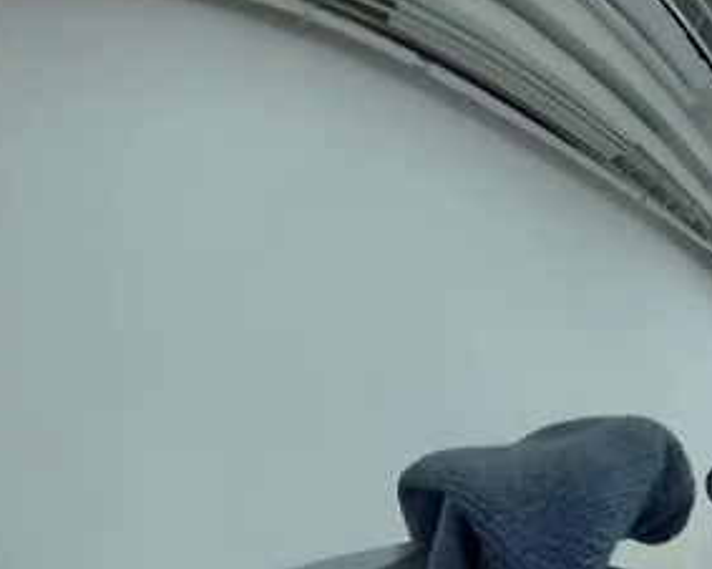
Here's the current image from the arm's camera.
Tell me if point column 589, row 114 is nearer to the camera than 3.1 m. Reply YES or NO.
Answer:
YES
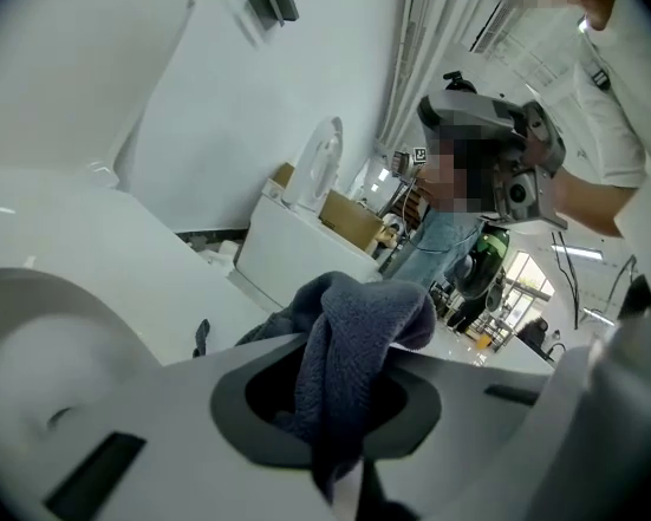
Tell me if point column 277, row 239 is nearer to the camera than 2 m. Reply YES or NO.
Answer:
YES
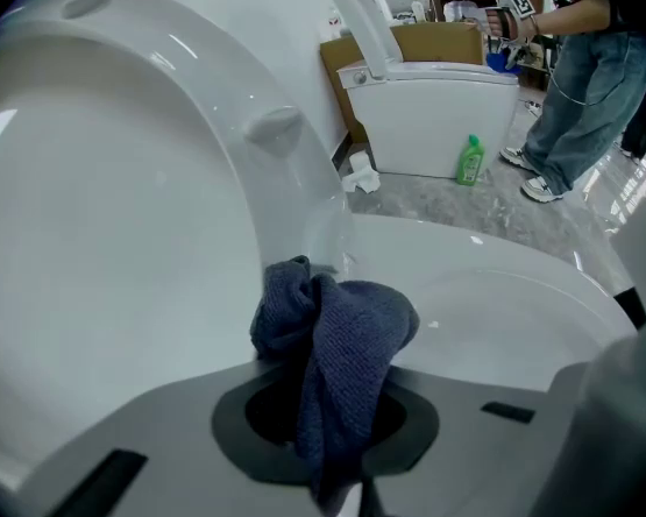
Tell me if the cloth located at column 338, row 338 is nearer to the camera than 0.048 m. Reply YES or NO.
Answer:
NO
